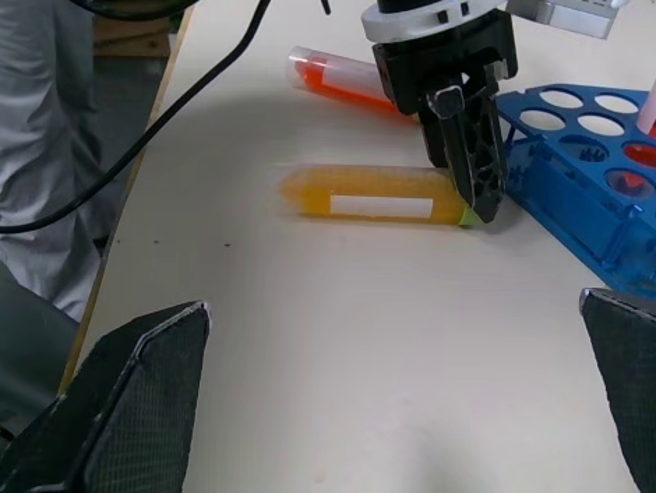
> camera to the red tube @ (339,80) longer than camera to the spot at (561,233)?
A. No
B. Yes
B
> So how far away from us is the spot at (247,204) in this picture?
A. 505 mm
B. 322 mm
B
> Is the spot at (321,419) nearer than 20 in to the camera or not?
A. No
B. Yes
B
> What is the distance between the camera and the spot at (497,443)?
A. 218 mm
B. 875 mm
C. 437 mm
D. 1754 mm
A
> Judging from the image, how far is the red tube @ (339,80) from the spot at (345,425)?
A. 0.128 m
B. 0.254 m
B
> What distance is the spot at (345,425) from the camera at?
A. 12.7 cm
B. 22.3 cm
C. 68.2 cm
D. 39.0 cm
B
